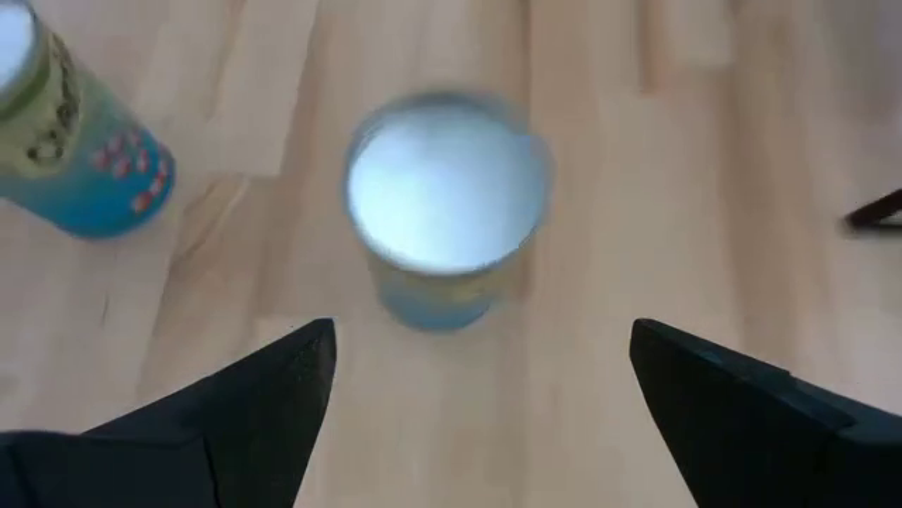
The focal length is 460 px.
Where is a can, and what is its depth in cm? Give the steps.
Location: (448, 162)
Endpoints: (361, 239), (550, 167)
Apparent span = sqrt((550 - 361)^2 + (239 - 167)^2) = 202 px
Actual span ≈ 6.5 cm
Depth = focal length * actual span / apparent span = 460 * 6.5 / 202 = 14.8 cm
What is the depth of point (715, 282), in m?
0.243
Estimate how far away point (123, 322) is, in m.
0.220
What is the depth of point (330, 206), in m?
0.246
